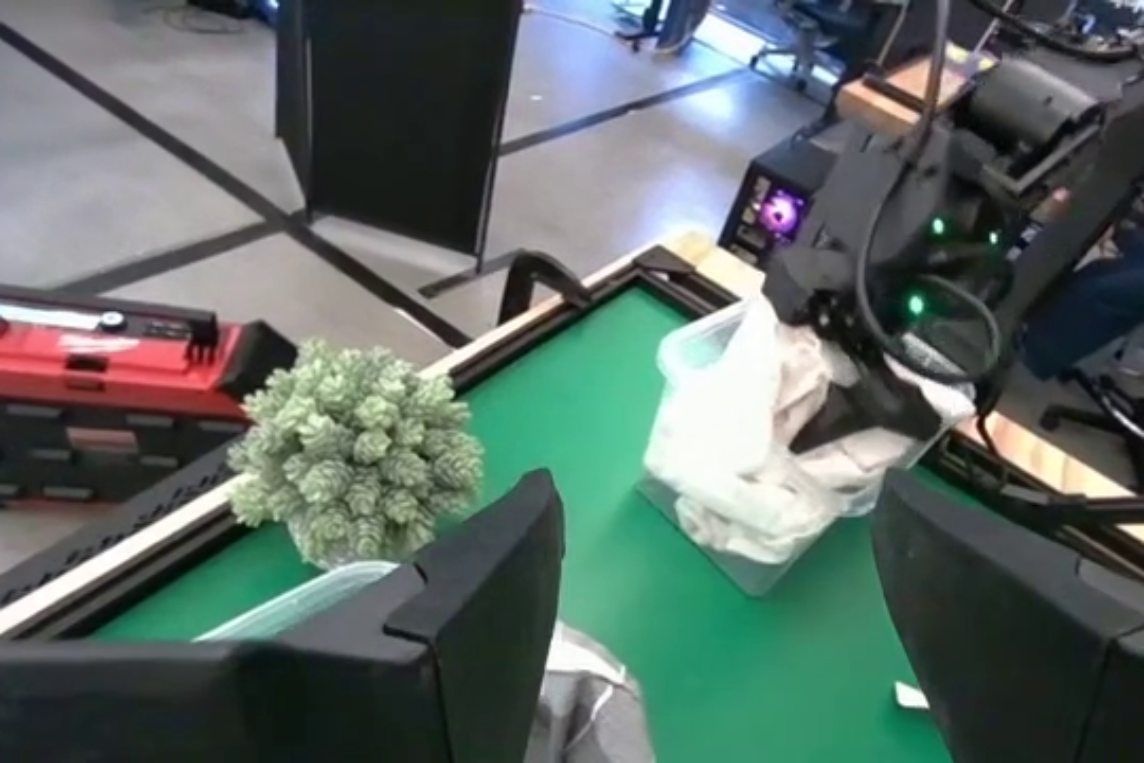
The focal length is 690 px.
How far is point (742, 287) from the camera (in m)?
0.850
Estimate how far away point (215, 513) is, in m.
0.434
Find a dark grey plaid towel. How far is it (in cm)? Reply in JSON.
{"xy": [592, 717], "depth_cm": 25.2}
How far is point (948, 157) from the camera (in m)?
0.350
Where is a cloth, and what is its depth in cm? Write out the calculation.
Location: (765, 497)
Edges: (684, 382), (852, 512)
Size in the image = √((852 − 684)² + (512 − 382)²) = 212 px
True size ≈ 14.7 cm
Distance from the camera = focal length × true size / size in the image = 690 × 14.7 / 212 = 47.8 cm
